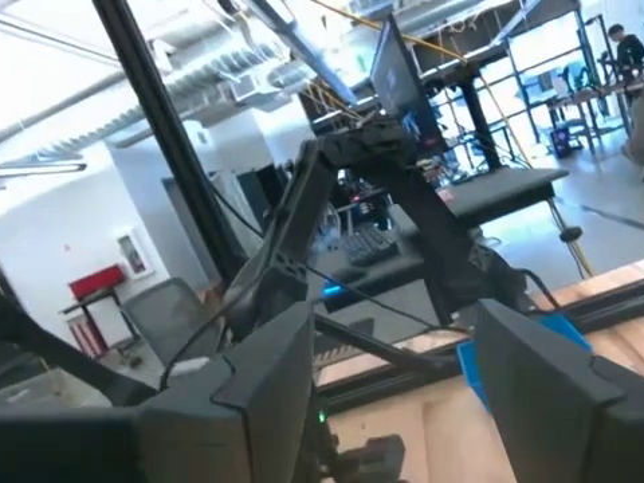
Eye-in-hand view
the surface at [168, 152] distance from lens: 643 mm
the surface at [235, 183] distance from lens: 5171 mm
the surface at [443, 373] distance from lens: 657 mm
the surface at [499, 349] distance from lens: 89 mm
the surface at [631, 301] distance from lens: 613 mm
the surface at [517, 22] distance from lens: 4498 mm
